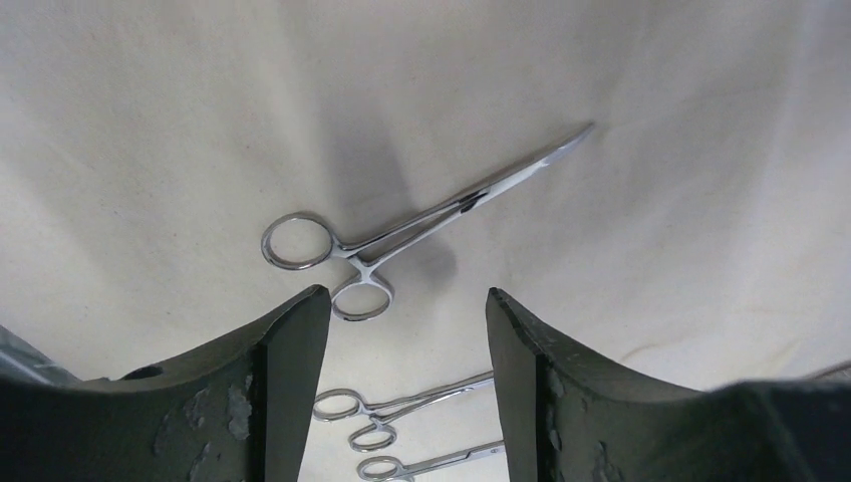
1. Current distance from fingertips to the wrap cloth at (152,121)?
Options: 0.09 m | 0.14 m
0.09 m
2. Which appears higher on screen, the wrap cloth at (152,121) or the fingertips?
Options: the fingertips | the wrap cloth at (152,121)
the wrap cloth at (152,121)
